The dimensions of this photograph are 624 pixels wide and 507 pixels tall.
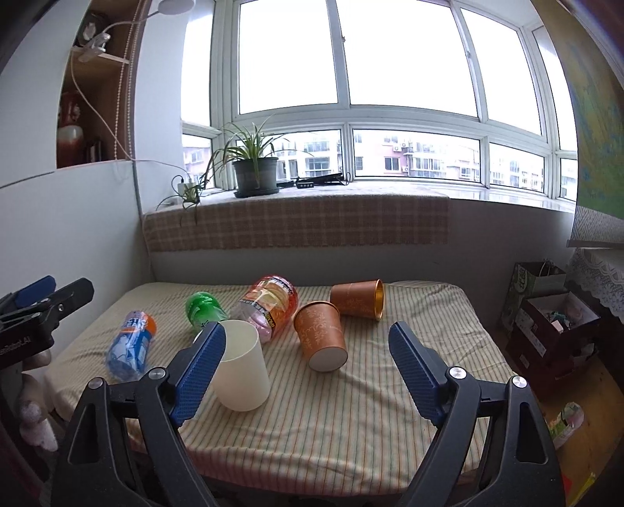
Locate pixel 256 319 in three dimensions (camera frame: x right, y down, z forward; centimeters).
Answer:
(-7.4, 8.7, 33.7)

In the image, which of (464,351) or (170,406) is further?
(464,351)

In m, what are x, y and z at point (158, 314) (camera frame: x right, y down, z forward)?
(-0.323, 0.121, 0.439)

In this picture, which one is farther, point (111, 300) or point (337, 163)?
point (337, 163)

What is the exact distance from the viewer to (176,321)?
42.2 cm

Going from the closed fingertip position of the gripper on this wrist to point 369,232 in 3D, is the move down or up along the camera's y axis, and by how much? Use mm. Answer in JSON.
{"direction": "up", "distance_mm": 103}

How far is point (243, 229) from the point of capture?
0.625m

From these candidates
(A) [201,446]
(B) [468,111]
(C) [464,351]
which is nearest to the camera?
(A) [201,446]

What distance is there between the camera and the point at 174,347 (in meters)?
0.345

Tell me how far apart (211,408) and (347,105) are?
1395mm

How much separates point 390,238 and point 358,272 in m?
0.123

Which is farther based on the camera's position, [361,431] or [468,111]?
[468,111]

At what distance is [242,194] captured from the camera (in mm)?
697

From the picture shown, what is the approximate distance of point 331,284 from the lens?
64.1 centimetres

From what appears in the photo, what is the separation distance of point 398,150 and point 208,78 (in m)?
1.209

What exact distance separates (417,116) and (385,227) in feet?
3.182

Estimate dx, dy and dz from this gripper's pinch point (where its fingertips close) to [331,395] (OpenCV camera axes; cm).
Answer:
(2.8, 12.9, 12.8)

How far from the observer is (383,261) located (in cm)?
60.3

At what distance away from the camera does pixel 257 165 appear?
66.0cm

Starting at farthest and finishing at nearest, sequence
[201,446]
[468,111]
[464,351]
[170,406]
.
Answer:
[468,111] > [464,351] > [201,446] > [170,406]

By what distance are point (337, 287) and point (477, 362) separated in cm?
26.7

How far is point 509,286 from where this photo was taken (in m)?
0.584

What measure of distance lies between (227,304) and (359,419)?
0.355 m

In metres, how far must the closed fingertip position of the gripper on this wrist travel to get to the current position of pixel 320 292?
0.383

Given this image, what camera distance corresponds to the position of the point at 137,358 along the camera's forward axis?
264 mm

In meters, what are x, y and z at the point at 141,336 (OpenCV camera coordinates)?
(-0.265, 0.123, 0.302)

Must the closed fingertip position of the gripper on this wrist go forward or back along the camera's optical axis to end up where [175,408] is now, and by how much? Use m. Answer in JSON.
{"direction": "back", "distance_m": 0.070}
